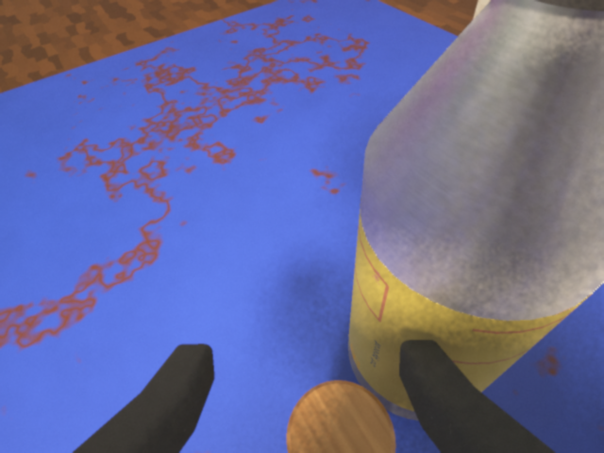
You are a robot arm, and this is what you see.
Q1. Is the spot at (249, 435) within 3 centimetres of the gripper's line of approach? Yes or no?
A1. No.

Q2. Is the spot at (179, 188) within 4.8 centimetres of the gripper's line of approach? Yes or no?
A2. No.

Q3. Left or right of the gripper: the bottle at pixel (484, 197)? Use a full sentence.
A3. With the gripper as reference, the bottle at pixel (484, 197) sits to the right.

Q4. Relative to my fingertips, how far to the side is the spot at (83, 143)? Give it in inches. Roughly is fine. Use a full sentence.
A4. Centering the tool tip on the spot at (83, 143) calls for a sideways translation of 7 inches left.

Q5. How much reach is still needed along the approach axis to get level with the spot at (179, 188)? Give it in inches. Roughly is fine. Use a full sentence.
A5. The spot at (179, 188) lies ahead of the gripper tips, along the gripper axis, by 7 inches.

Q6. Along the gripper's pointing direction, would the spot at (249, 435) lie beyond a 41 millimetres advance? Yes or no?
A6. Yes.

